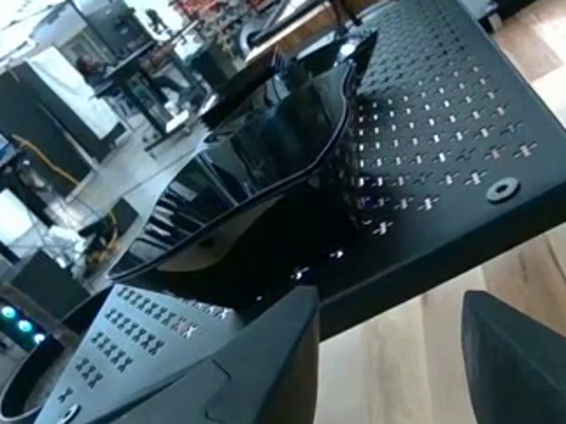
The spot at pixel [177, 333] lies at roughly 22 centimeters from the camera.
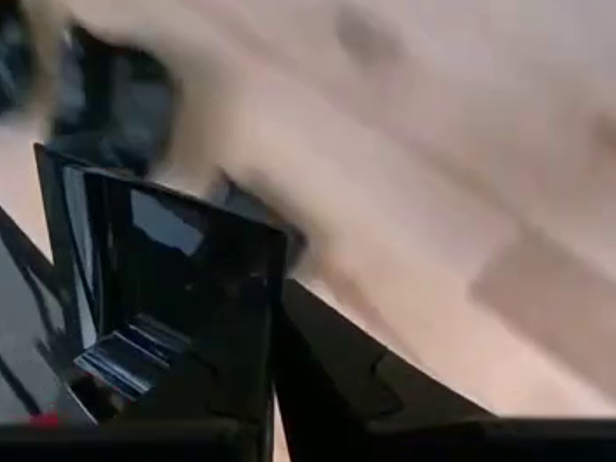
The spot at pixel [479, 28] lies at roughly 24 centimeters from the camera.
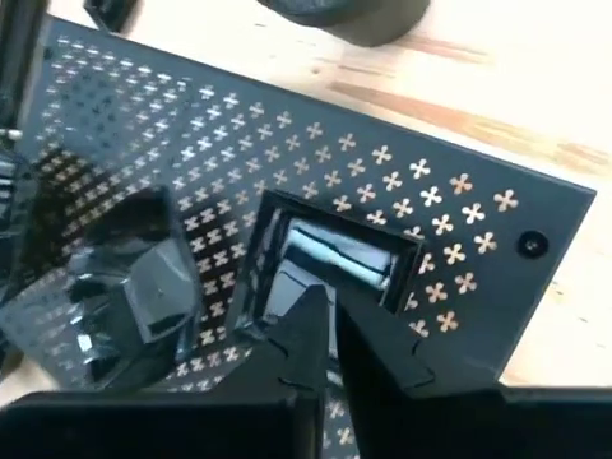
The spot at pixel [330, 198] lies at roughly 17 centimeters from the camera.
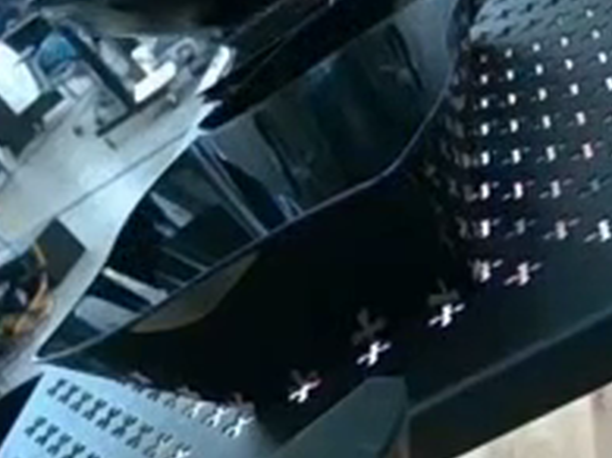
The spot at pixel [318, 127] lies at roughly 28 centimeters from the camera.
